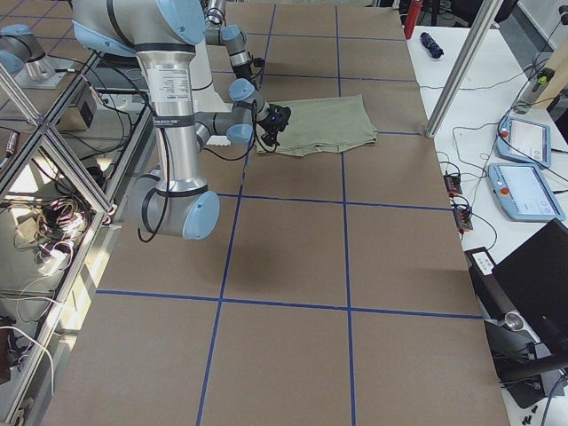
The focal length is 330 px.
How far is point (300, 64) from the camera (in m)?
1.773
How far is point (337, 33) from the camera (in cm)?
197.1
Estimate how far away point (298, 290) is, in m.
1.036
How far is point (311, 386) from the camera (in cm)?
88.5
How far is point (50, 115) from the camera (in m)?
1.587
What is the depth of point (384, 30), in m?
1.990
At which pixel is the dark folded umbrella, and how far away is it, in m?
(429, 44), 2.021 m
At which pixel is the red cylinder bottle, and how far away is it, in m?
(413, 14), 1.992 m
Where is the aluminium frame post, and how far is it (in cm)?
(484, 23), 103.3 cm
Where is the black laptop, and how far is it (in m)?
(524, 292), 0.914 m
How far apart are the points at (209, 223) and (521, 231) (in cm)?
121.4
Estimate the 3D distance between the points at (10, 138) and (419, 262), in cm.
176.5
